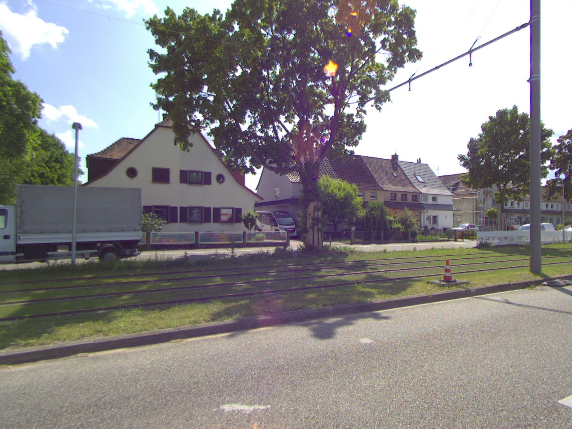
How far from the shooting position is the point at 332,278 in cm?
949

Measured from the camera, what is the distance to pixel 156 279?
981cm

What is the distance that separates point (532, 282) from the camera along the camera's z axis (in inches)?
363

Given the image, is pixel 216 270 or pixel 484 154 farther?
pixel 484 154

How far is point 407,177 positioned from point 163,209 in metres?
32.4

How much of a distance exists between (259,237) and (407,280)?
69.1ft

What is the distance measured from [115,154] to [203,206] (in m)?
7.45

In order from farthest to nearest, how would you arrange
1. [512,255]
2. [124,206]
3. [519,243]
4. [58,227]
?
[519,243] > [512,255] > [124,206] > [58,227]

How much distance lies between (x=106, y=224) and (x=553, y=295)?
13.6 metres

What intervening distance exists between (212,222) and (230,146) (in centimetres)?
1311

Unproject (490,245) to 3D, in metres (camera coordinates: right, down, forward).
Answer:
(12.91, 1.89, 22.01)

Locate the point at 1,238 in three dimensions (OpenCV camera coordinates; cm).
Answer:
(-913, 73, 1196)

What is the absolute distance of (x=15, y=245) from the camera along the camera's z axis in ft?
40.7

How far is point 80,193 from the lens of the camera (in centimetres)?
1303

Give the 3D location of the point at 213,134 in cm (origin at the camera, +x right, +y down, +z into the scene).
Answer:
(-373, -397, 1865)

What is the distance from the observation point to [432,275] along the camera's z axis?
981 cm

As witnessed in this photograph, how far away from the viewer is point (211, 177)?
1158 inches

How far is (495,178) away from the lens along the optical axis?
86.3ft

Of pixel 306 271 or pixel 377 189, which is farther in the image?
pixel 377 189

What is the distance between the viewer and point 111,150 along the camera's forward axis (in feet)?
92.8

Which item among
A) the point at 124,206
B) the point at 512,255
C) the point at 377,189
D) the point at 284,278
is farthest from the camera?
the point at 377,189

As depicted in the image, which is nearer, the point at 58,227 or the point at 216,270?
the point at 216,270

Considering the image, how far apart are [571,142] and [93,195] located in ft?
138
